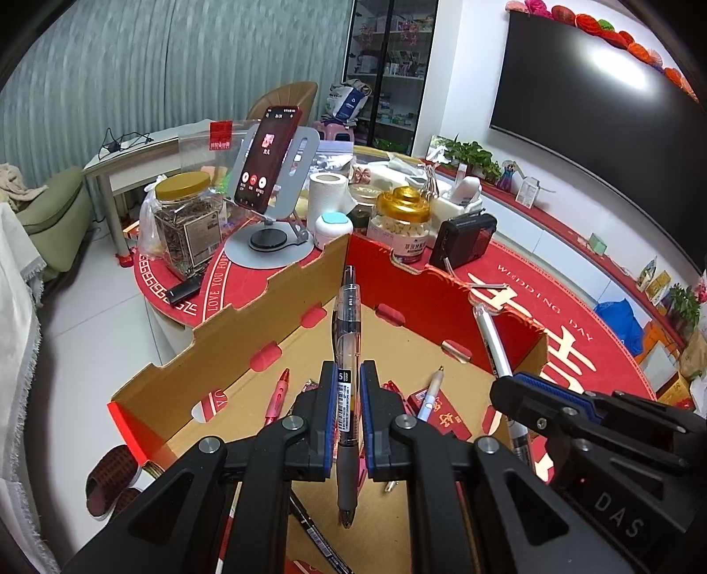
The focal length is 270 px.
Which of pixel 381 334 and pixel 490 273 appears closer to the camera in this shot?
pixel 381 334

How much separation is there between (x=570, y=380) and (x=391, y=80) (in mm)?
2370

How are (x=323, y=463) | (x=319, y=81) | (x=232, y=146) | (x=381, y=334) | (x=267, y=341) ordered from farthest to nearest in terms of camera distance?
1. (x=319, y=81)
2. (x=232, y=146)
3. (x=381, y=334)
4. (x=267, y=341)
5. (x=323, y=463)

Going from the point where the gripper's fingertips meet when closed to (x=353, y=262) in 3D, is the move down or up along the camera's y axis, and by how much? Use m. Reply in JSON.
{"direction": "up", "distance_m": 0.081}

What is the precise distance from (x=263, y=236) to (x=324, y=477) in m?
0.41

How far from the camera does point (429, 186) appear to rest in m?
0.42

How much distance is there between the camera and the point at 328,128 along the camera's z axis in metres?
1.92

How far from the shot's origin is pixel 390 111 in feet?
5.98

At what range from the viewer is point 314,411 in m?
0.09

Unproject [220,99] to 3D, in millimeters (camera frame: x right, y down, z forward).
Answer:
(-948, -1517, 1445)

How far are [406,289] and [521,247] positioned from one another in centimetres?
162.0

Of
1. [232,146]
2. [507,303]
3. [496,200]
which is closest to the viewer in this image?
[507,303]

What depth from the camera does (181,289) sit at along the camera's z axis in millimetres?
409

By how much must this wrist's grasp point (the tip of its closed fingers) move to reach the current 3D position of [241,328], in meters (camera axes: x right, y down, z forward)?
(-0.090, -0.012, 0.088)

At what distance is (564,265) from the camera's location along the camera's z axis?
49.95 inches

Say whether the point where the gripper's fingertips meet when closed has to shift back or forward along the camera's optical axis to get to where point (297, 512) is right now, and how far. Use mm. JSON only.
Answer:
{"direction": "forward", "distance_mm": 24}

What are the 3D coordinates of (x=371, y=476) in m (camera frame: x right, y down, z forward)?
(0.007, 0.050, 0.066)

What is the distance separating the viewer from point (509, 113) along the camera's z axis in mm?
1248

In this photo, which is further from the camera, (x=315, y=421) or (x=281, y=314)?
(x=281, y=314)

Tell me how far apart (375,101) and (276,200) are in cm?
217.1

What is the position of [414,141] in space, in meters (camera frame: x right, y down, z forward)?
(0.507, -1.213, 1.743)

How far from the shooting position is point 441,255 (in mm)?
399

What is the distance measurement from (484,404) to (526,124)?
74.60 inches

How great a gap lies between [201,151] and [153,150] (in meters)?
0.71

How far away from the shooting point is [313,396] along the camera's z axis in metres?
0.10

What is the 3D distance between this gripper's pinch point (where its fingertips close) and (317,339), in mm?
167
